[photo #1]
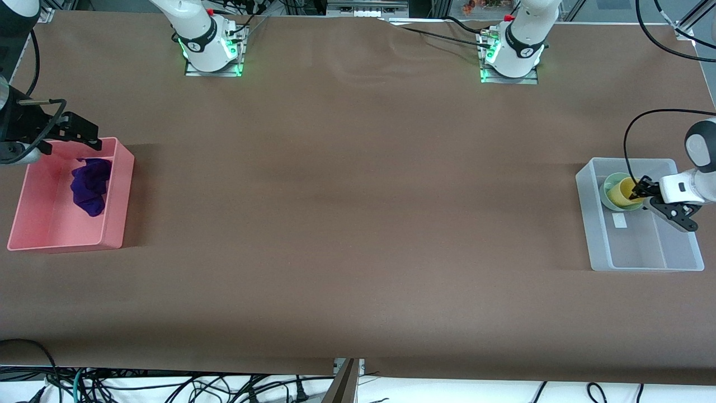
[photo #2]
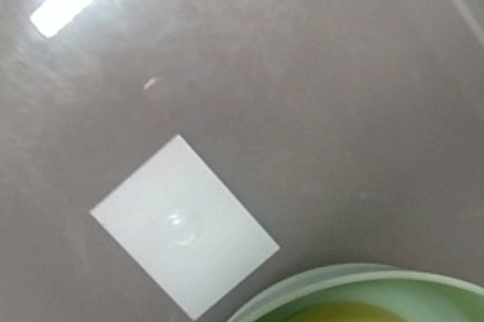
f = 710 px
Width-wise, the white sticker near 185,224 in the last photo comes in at 45 millimeters.
